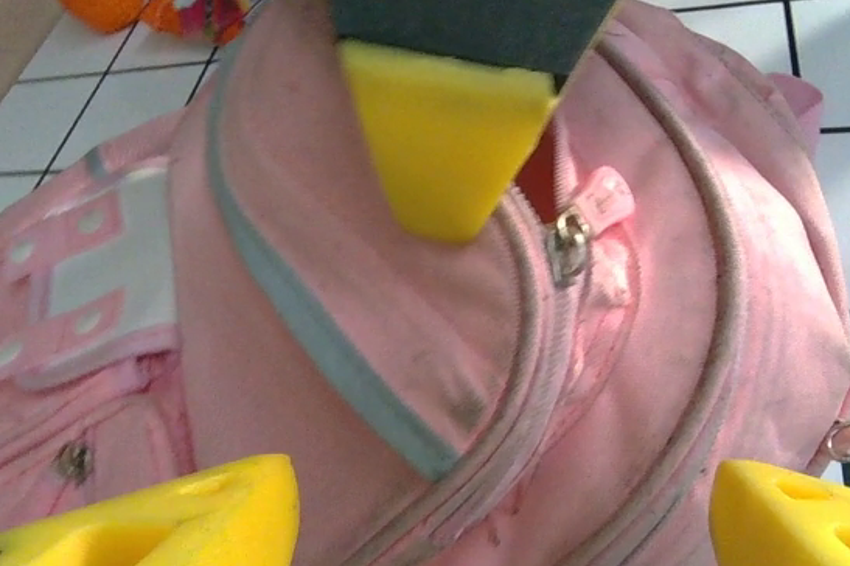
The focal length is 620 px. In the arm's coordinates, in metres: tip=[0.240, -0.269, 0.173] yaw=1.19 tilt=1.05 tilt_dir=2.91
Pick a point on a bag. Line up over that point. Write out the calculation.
Bag: pixel (505, 412)
Where the gripper would land: (558, 543)
Error right in the image ≈ -0.003 m
Error up in the image ≈ 0.019 m
Image right, in the arm's axes = (cos(yaw), sin(yaw)) = (cos(1.19), sin(1.19)) = (0.372, 0.928)
Image up, in the arm's axes = (-sin(yaw), cos(yaw)) = (-0.928, 0.372)
Move = error right × image right + error up × image up = -0.003 × (0.372, 0.928) + 0.019 × (-0.928, 0.372) = (-0.019, 0.004) m
New position = tip + move = (0.240, -0.269) + (-0.019, 0.004) = (0.221, -0.265) m
Distance to move = √((-0.019)² + 0.004²) = 0.019 m
Lined up before moving (within 0.02 m)? 0.019 < 0.02, so yes
